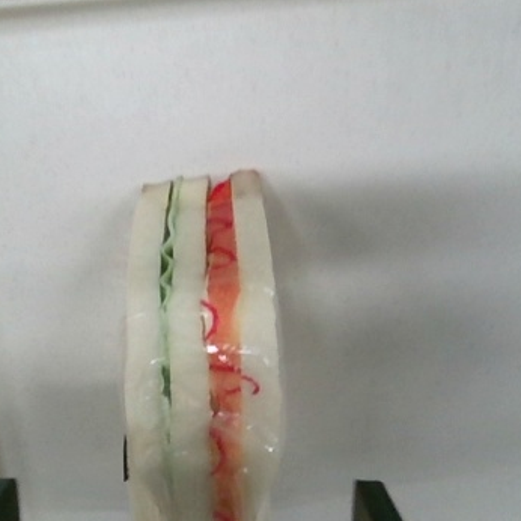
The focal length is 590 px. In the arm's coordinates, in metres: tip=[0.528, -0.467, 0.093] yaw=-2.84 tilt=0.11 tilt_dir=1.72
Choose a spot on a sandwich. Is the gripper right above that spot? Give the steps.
Sandwich: at (201, 386)
Spot straight below the gripper: (191, 489)
Offset right in the picture ≈ 0.004 m
Offset up in the picture ≈ 0.029 m
Picture right, in the arm's axes = (cos(yaw), sin(yaw)) = (cos(-2.84), sin(-2.84)) = (-0.955, -0.297)
Picture up, in the arm's axes = (-sin(yaw), cos(yaw)) = (0.297, -0.955)
Move = offset right · picture right + offset up · picture up = 0.004 · (-0.955, -0.297) + 0.029 · (0.297, -0.955) = (0.005, -0.029) m
New position = tip + move = (0.528, -0.467) + (0.005, -0.029) = (0.533, -0.496) m
Distance to move = √(0.005² + (-0.029)²) = 0.029 m
Lined up (within 0.02 m)? 0.029 ≥ 0.02, so no
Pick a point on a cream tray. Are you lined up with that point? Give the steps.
Cream tray: at (473, 207)
Spot straight below the gripper: (191, 489)
Offset right in the picture ≈ 0.108 m
Offset up in the picture ≈ 0.067 m
Picture right, in the arm's axes = (cos(yaw), sin(yaw)) = (cos(-2.84), sin(-2.84)) = (-0.955, -0.297)
Picture up, in the arm's axes = (-sin(yaw), cos(yaw)) = (0.297, -0.955)
Move = offset right · picture right + offset up · picture up = 0.108 · (-0.955, -0.297) + 0.067 · (0.297, -0.955) = (-0.083, -0.096) m
New position = tip + move = (0.528, -0.467) + (-0.083, -0.096) = (0.445, -0.563) m
Distance to move = √((-0.083)² + (-0.096)²) = 0.127 m
Lined up (within 0.02 m)? 0.127 ≥ 0.02, so no
